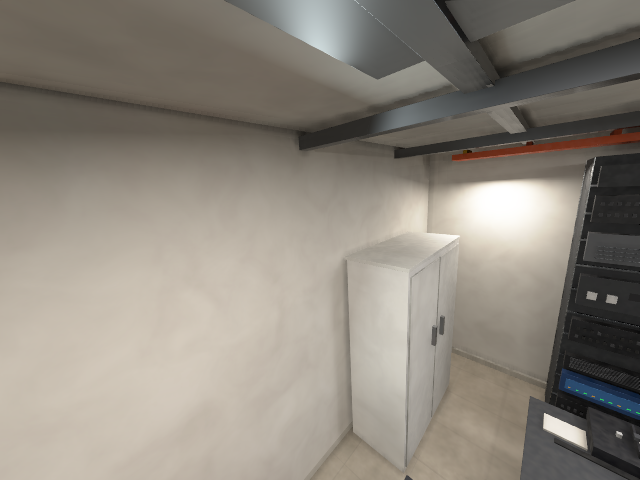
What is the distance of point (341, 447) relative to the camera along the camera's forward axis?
2.414 m

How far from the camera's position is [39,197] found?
33.12 inches

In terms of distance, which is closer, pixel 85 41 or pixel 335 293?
pixel 85 41

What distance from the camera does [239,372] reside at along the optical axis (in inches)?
59.38

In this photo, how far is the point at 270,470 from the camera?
1798mm

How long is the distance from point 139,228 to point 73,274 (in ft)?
0.908

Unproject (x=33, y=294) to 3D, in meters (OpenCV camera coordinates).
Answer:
(-1.036, 0.197, 0.856)

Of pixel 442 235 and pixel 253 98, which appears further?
pixel 442 235

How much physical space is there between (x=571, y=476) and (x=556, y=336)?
1559mm

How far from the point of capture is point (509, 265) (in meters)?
2.962

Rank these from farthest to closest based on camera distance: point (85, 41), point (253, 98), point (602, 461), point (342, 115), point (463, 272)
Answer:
point (463, 272) > point (602, 461) > point (342, 115) > point (253, 98) > point (85, 41)

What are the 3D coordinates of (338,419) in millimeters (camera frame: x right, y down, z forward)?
(187, 1819, 2399)

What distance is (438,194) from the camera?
3370 millimetres

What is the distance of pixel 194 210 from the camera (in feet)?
3.977

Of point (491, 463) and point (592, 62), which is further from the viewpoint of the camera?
point (491, 463)

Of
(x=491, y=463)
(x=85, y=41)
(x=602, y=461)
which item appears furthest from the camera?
(x=491, y=463)

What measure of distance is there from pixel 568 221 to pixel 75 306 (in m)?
3.986

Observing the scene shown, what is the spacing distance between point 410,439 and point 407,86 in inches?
108.56

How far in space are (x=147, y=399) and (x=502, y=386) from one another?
12.511 feet

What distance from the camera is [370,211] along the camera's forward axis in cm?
240.0

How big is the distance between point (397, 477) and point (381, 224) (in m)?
2.361

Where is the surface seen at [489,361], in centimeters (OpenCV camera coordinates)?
(237.4, 170.2, 331.6)

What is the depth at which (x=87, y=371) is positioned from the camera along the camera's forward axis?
0.985 m
